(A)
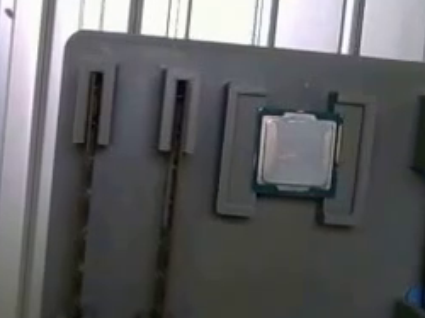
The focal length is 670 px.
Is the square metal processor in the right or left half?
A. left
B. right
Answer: B
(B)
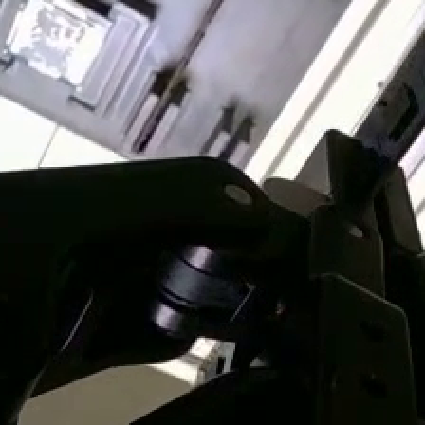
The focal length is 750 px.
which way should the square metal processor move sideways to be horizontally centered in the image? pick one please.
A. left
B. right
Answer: B
